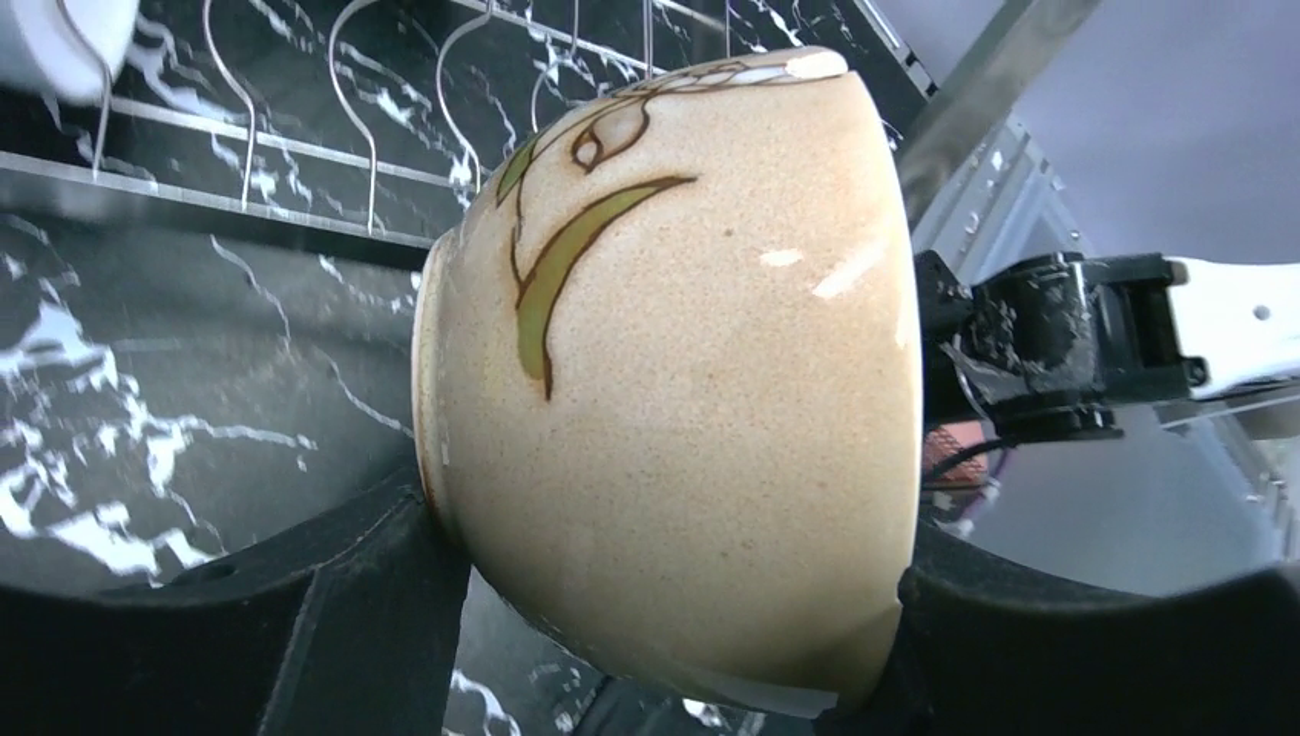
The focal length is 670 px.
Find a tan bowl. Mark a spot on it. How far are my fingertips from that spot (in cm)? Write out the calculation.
Where the fingertips would meet: pixel (627, 453), depth ~ 14.9 cm
Tan bowl: pixel (670, 330), depth ~ 7.5 cm
Ahead = object depth - fingertip depth = 7.5 - 14.9 = -7.4 cm
Right of the fingertips ~ 0.6 cm
Down from the fingertips ~ -2.3 cm
Straight-line distance = sqrt(ahead**2 + right**2 + down**2) = sqrt((-7.4)**2 + 0.6**2 + (-2.3)**2) = 7.8 cm
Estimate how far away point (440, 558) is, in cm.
11.6
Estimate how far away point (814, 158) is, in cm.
7.6
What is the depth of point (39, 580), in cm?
20.6
